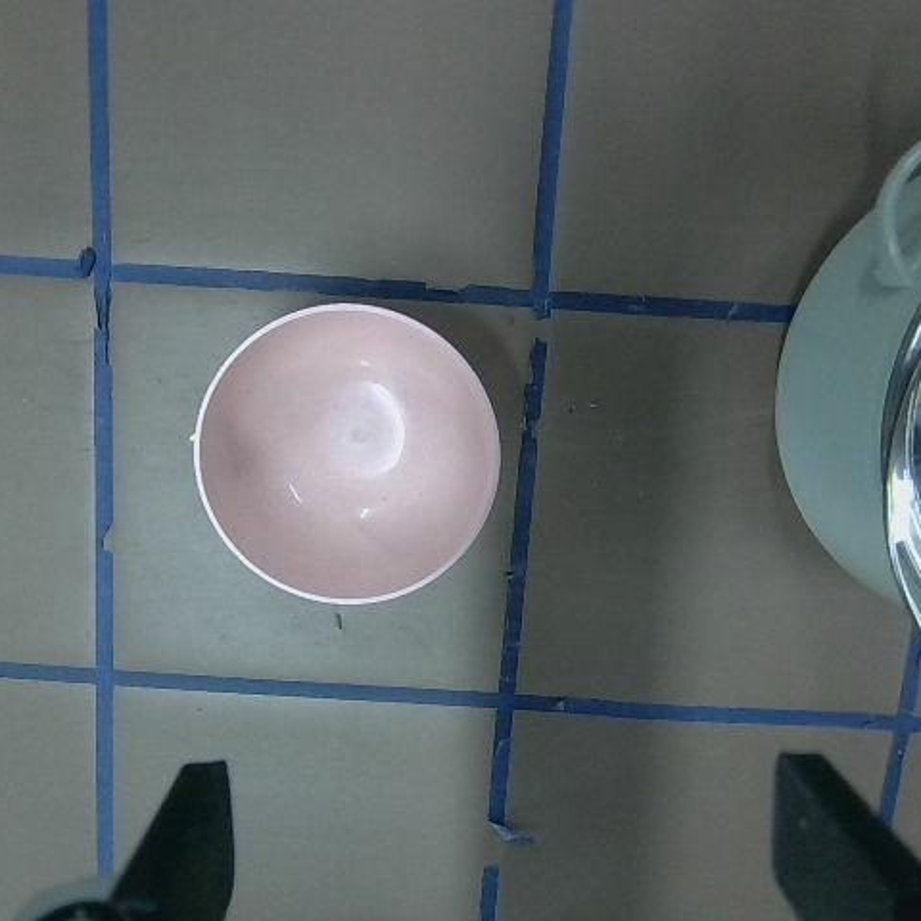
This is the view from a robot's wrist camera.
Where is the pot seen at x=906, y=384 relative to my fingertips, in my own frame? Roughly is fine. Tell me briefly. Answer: It needs 0.18 metres right, 0.07 metres up and 0.21 metres forward.
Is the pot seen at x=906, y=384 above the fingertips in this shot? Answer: Yes.
